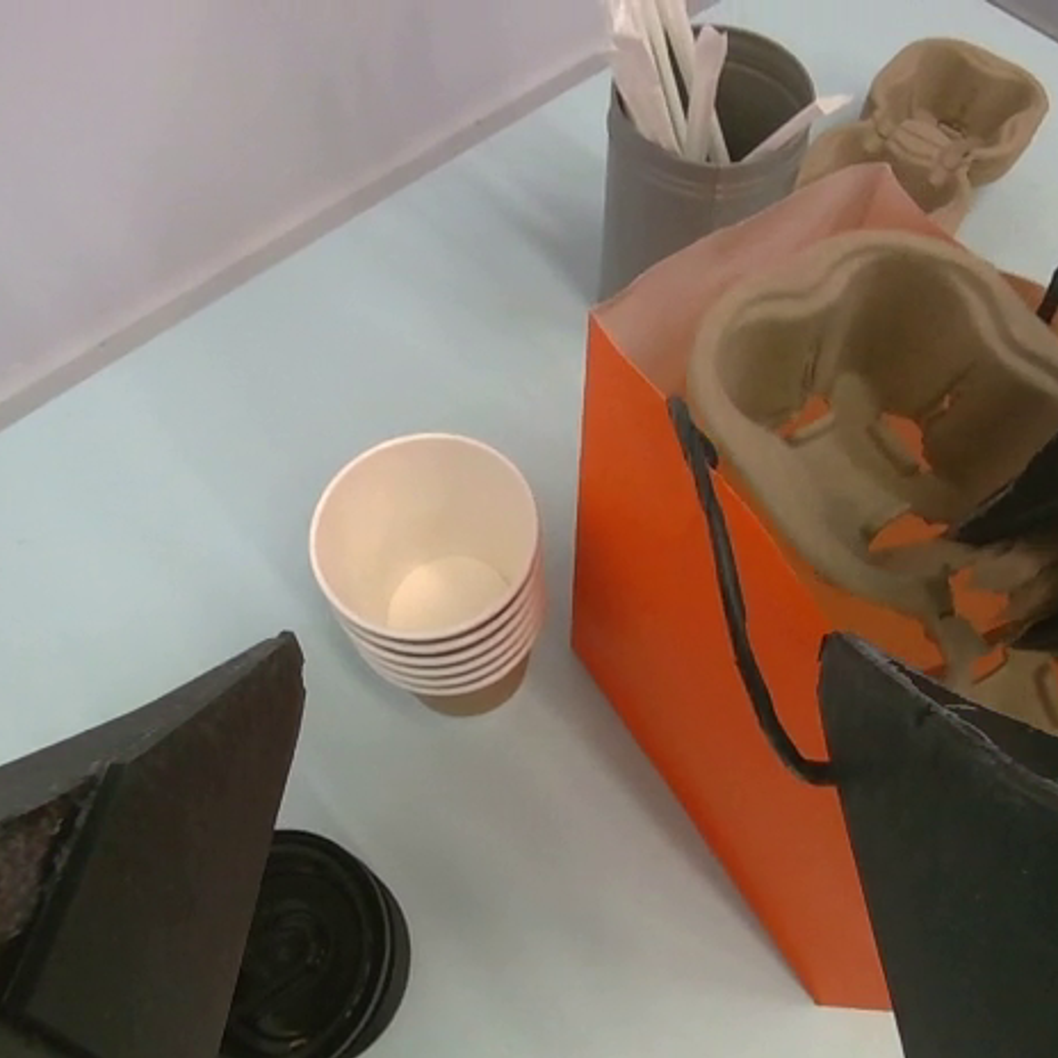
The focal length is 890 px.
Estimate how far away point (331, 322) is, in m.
0.578
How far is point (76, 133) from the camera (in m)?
0.479
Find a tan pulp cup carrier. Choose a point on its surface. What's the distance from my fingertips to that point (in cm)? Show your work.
Where the fingertips would meet: at (555, 660), depth ≈ 14.9 cm
Tan pulp cup carrier: at (951, 112), depth ≈ 61.6 cm
Ahead = object depth - fingertip depth = 61.6 - 14.9 = 46.7 cm
Right of the fingertips ≈ 27.1 cm
Down from the fingertips ≈ -32.6 cm
Distance = √(ahead² + right² + down²) = √(46.7² + 27.1² + (-32.6)²) = 63.1 cm
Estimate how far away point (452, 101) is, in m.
0.641
